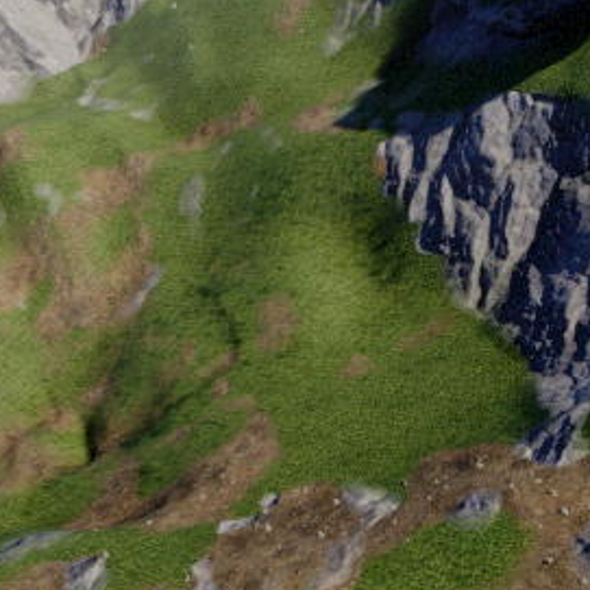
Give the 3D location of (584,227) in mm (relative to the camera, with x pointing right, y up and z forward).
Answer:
(12356, 3040, 34712)

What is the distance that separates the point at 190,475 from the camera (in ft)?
104

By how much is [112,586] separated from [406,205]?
2702 centimetres

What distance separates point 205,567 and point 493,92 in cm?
2973

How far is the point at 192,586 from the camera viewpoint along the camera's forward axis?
23079 millimetres

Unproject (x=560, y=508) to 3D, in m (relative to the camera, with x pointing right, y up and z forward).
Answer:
(7.42, -6.24, 22.70)

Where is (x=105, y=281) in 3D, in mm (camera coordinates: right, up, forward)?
(-13783, 958, 48614)

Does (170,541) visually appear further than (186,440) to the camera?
No

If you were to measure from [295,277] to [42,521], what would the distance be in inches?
766

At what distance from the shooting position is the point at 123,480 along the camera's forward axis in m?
34.0

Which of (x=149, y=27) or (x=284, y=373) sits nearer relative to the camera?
(x=284, y=373)

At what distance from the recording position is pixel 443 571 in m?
21.7

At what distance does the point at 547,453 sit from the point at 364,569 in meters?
7.43

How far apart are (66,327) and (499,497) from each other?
31.9 meters

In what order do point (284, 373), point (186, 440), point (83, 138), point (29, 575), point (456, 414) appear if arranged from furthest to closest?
point (83, 138) → point (284, 373) → point (186, 440) → point (456, 414) → point (29, 575)

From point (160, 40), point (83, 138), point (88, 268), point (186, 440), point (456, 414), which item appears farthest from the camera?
point (160, 40)

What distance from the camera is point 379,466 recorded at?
2862cm

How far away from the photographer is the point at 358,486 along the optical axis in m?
27.6

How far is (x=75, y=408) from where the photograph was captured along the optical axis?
42.4 m

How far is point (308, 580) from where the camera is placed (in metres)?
22.4

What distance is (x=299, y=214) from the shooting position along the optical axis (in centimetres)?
4552

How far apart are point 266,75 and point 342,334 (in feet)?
92.7
